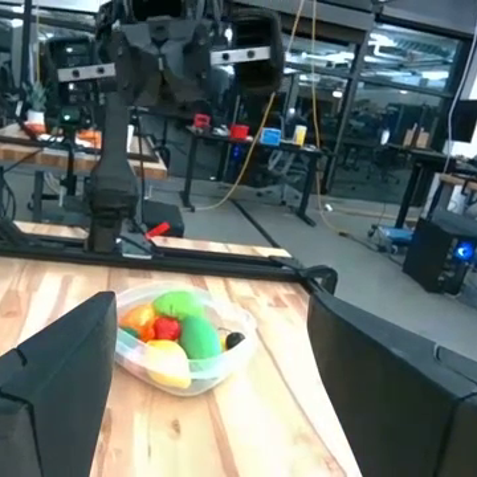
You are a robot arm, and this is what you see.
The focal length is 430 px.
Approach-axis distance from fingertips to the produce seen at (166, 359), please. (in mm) I'd say 269 millimetres.
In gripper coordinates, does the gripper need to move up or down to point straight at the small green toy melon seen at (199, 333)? Shift down.
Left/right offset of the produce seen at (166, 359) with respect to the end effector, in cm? Close to 3.0 centimetres left.
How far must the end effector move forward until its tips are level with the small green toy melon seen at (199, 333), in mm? Roughly 312 millimetres.
